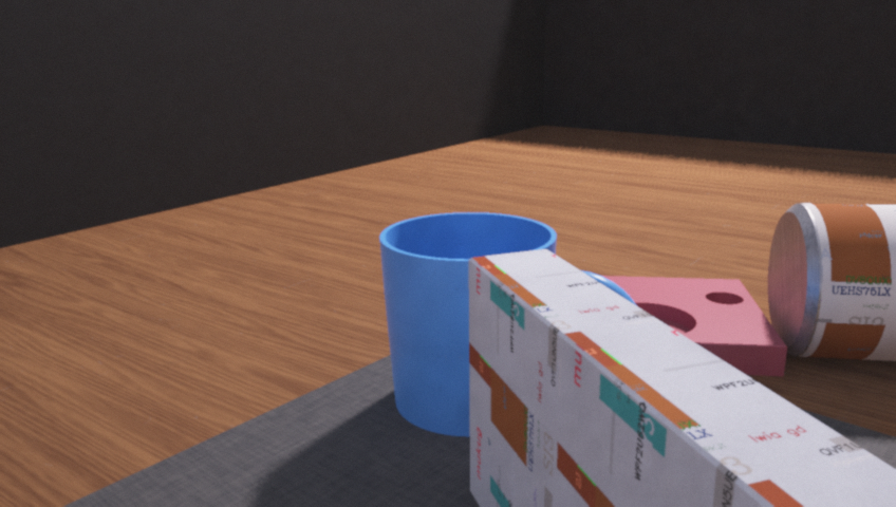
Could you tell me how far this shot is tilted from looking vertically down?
73 deg
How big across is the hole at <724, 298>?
19 millimeters
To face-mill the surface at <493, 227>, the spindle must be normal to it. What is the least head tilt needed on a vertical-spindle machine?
88 deg
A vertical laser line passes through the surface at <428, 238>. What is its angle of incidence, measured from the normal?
88 deg
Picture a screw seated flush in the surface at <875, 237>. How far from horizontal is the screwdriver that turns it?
52 deg
